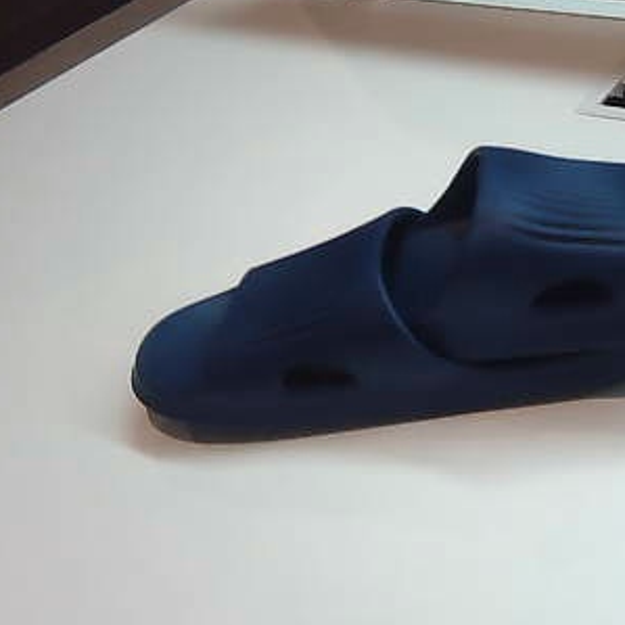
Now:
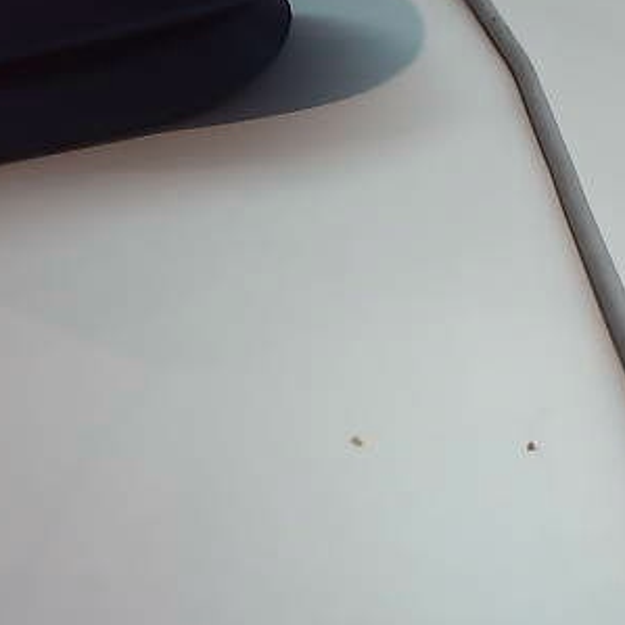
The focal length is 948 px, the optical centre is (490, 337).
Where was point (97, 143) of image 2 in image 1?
[546, 402]
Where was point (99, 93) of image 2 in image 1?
[556, 374]
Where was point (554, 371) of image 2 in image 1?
out of view
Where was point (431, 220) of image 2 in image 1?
out of view
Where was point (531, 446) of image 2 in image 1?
out of view
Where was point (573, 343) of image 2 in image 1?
out of view
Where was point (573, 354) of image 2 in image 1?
out of view
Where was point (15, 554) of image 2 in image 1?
out of view
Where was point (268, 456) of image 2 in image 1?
out of view
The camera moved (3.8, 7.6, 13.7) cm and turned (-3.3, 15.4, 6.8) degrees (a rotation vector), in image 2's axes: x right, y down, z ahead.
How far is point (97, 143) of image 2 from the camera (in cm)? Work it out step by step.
Match in image 1: (546, 402)
Lens distortion: small
With the camera's turn undone = (546, 402) rotated by (3.3, -15.4, -6.8) degrees = (293, 356)
Parallax in y = 356 - 143 = 213 px
Pixels from centre = 356 - 337 = 19 px
Depth = (focal length · move down - pixels from centre · move ahead) / parallax = (948 · 7.6 - 19 · 13.7) / 213 = (7204.8 - 260.3) / 213 = 6944.5 / 213 = 32.6 cm
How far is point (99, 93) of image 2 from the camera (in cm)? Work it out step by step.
Match in image 1: (556, 374)
Lens distortion: small
With the camera's turn undone = (556, 374) rotated by (3.3, -15.4, -6.8) degrees = (300, 327)
Parallax in y = 327 - 93 = 234 px
Pixels from centre = 327 - 337 = -10 px
Depth = (focal length · move down - pixels from centre · move ahead) / parallax = (948 · 7.6 - (-10) · 13.7) / 234 = (7204.8 - (-137)) / 234 = 7341.8 / 234 = 31.4 cm
